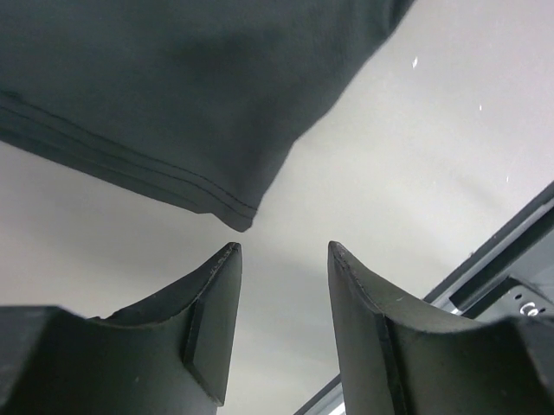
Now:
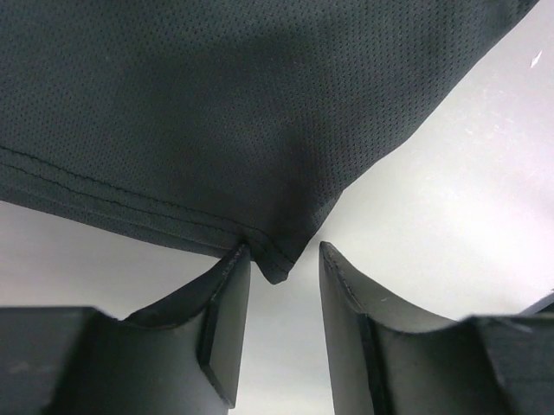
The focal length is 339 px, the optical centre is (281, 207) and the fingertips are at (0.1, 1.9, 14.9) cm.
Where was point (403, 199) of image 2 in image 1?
[334, 163]
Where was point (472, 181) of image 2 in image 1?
[386, 151]
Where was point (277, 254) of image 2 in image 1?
[241, 207]
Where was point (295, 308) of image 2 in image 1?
[261, 258]
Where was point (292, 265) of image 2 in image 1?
[255, 212]
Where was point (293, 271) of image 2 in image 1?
[256, 219]
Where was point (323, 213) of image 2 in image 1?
[273, 172]
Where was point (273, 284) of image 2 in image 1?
[241, 232]
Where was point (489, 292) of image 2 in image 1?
[418, 252]
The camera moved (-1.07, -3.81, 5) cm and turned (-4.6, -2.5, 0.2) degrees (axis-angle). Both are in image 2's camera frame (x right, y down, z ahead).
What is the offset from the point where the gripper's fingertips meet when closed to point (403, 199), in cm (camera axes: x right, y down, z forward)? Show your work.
In image 1: (334, 163)
Lens distortion: small
Without the rotation = (334, 163) rotated by (4.6, 2.5, -0.2) degrees = (350, 134)
Shift in y = 134 - 199 = -65 px
Pixels from centre = 134 - 207 = -73 px
Depth = (focal length × move down - pixels from centre × move ahead) / shift = (339 × (-3.81) - (-73) × 5) / (-65) = (-1291.59 - (-365)) / (-65) = -926.59 / (-65) = 14.3 cm
Right of the camera = (x - centre x) × depth / focal length = (403 - 281) × 14.3 / 339 = 5.1 cm
Down from the camera = (y - centre y) × depth / focal length = (199 - 207) × 14.3 / 339 = -0.3 cm
From the fingertips = (right, down, depth) - fingertips = (5.1, -0.3, 14.3) - (0.1, 1.9, 14.9) = (5.0, -2.2, -0.6) cm
Between the fingers? no
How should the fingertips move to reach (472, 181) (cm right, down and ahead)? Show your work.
In image 1: (386, 151)
Lens distortion: small
Without the rotation = (386, 151) rotated by (4.6, 2.5, -0.2) degrees = (404, 121)
Shift in x = 404 - 472 = -68 px
Pixels from centre = 404 - 281 = 123 px
Depth = (focal length × move right - pixels from centre × move ahead) / shift = (339 × (-1.07) - 123 × 5) / (-68) = (-362.73 - 615) / (-68) = -977.73 / (-68) = 14.4 cm
Right of the camera = (x - centre x) × depth / focal length = (472 - 281) × 14.4 / 339 = 8.1 cm
Down from the camera = (y - centre y) × depth / focal length = (181 - 207) × 14.4 / 339 = -1.1 cm
From the fingertips = (right, down, depth) - fingertips = (8.1, -1.1, 14.4) - (0.1, 1.9, 14.9) = (8.0, -3.0, -0.5) cm
Between the fingers? no
